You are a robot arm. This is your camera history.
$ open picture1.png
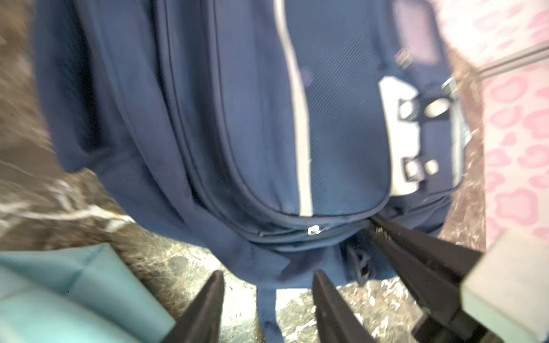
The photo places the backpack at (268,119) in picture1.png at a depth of 12 centimetres.
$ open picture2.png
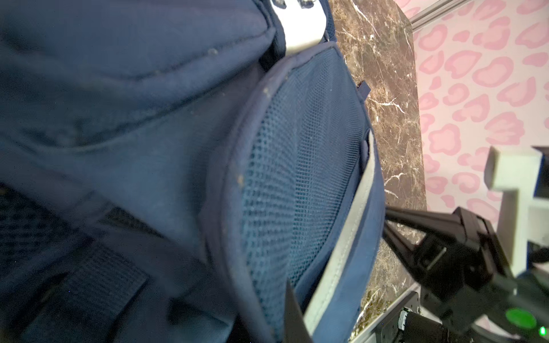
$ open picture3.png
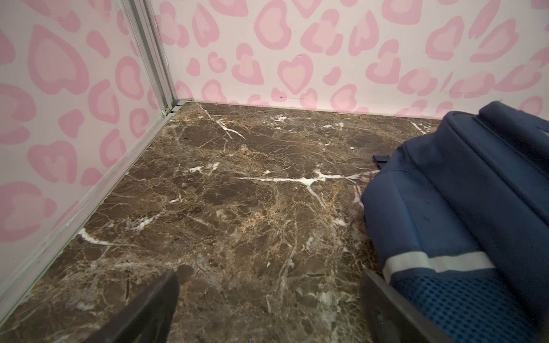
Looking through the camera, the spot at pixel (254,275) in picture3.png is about 18 centimetres away.
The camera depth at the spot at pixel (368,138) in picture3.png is 34 centimetres.
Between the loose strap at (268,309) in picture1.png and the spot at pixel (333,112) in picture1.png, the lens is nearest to the spot at pixel (333,112) in picture1.png.
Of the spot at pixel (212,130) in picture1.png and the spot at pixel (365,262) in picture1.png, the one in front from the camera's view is the spot at pixel (212,130) in picture1.png.
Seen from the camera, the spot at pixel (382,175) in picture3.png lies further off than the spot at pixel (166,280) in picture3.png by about 12 centimetres.
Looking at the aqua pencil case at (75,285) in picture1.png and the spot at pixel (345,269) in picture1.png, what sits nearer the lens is the aqua pencil case at (75,285) in picture1.png.
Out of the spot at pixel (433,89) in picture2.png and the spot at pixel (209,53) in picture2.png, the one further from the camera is the spot at pixel (433,89) in picture2.png.
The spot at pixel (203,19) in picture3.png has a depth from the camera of 36 centimetres.
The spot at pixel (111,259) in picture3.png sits 19 centimetres from the camera.
